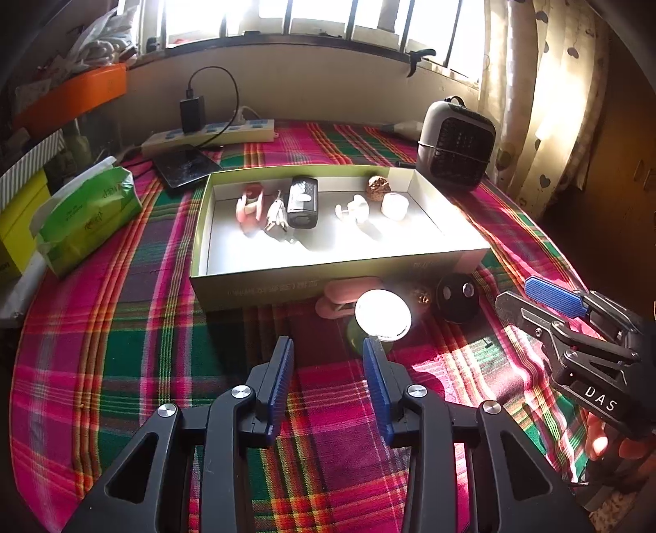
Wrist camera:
Between the spot at pixel (191, 217) and the spot at pixel (146, 372), the one that lies farther from the camera is the spot at pixel (191, 217).
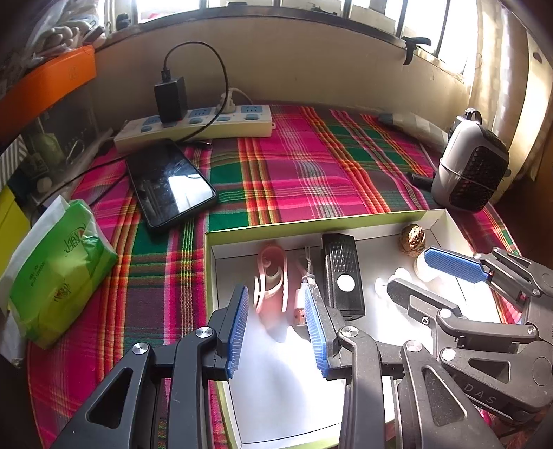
Between the spot at pixel (441, 334) and the spot at pixel (299, 219), the one that lies farther from the camera is the spot at pixel (299, 219).
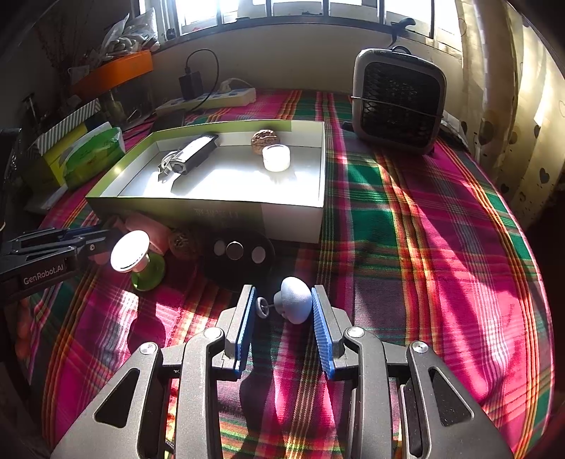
Between the spot at pixel (440, 341) and the spot at pixel (339, 168), the one that lies farther from the camera is the spot at pixel (339, 168).
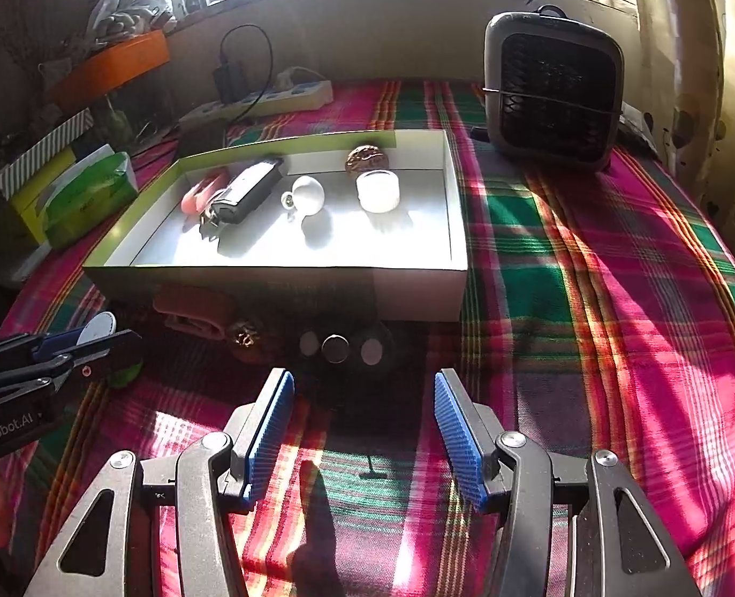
Between the spot at pixel (537, 407) and the spot at pixel (191, 297), the one that lies farther from the camera is the spot at pixel (191, 297).
